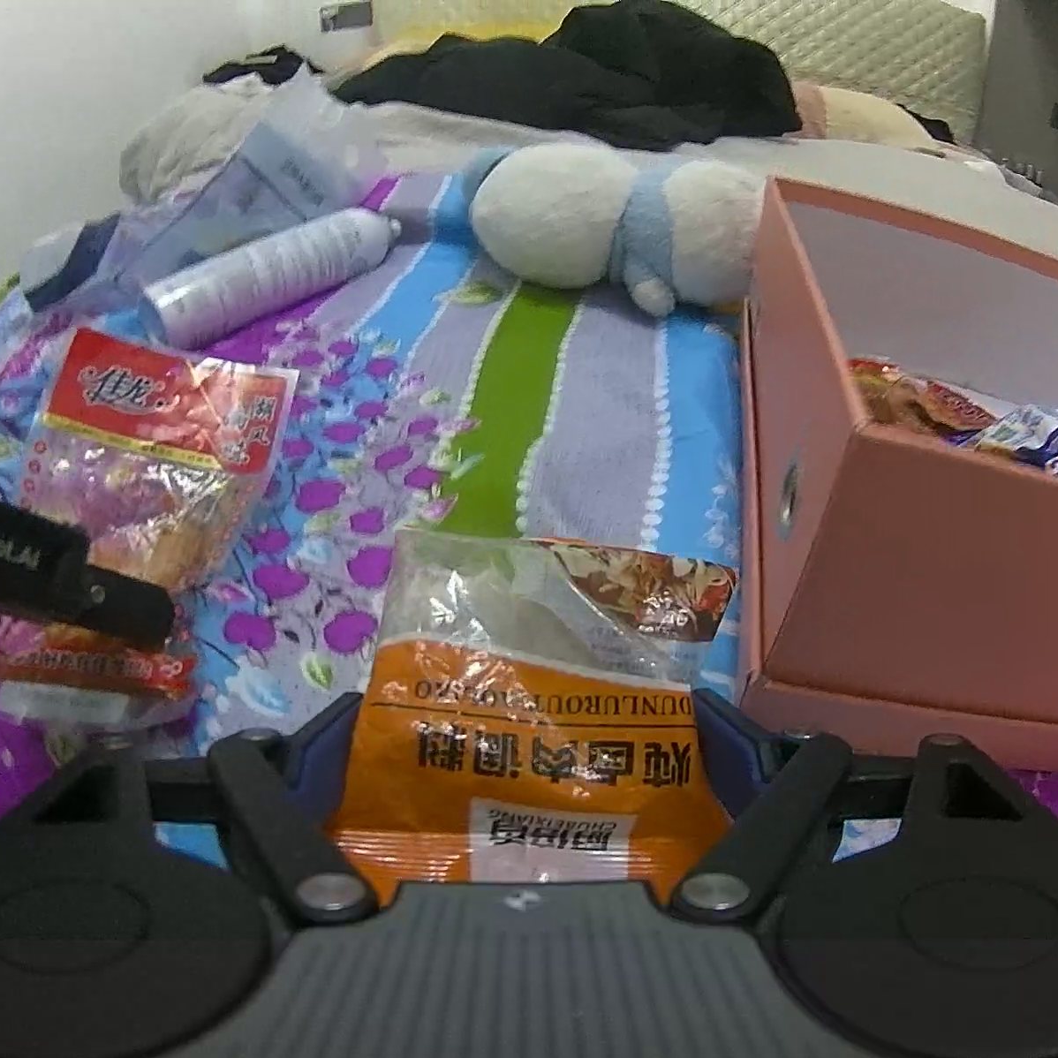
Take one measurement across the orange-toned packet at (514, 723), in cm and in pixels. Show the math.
Real span: about 6.6 cm
Edge pixels: (360, 712), (696, 738)
Apparent span = sqrt((696 - 360)^2 + (738 - 712)^2) = 337 px
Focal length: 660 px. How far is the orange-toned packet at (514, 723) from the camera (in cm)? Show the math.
Distance from the camera = focal length * real span / apparent span = 660 * 6.6 / 337 = 12.9 cm
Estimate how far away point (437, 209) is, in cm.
50.5
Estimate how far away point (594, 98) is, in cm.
65.4
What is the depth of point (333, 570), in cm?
24.8
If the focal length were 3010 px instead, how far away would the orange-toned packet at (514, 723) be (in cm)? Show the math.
Distance from the camera = focal length * real span / apparent span = 3010 * 6.6 / 337 = 58.9 cm
